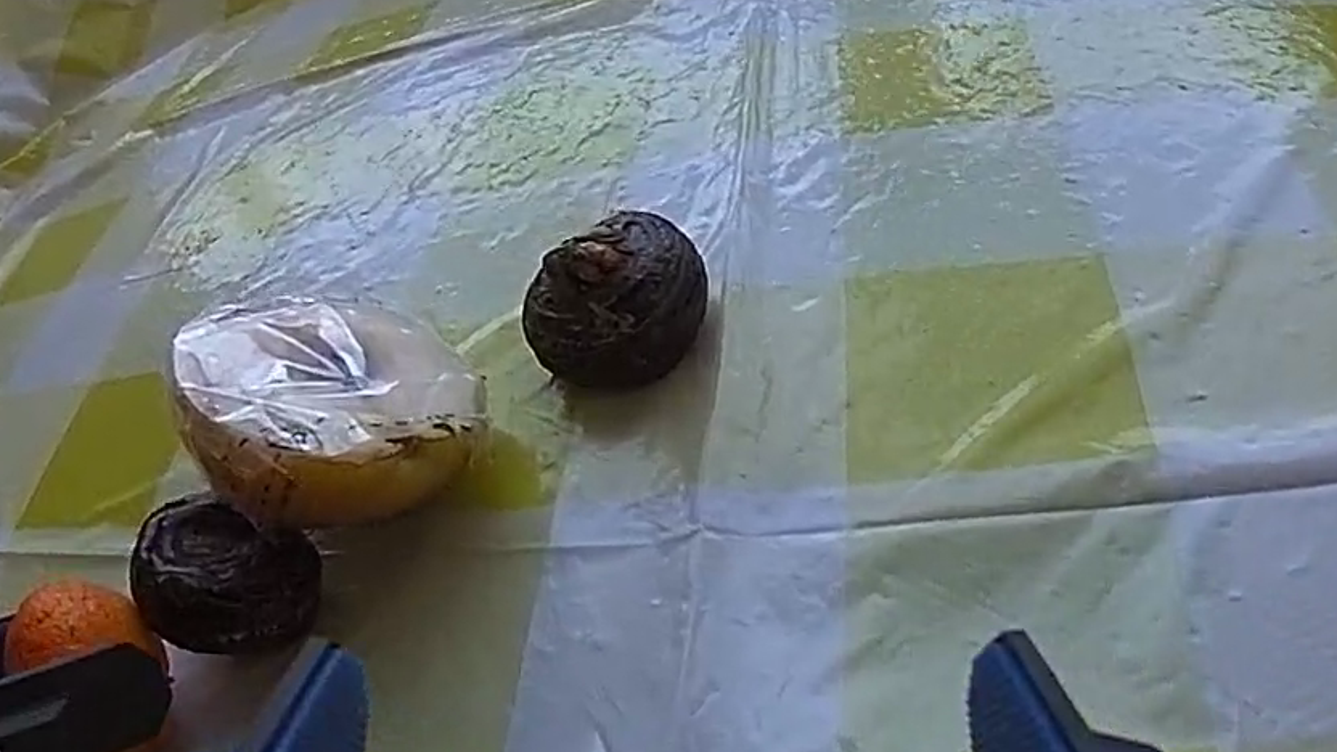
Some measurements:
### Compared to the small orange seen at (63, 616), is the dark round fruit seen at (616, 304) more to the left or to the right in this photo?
right

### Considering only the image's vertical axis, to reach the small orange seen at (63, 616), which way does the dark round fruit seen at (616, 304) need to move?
down

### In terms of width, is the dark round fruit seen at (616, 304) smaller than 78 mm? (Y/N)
Y

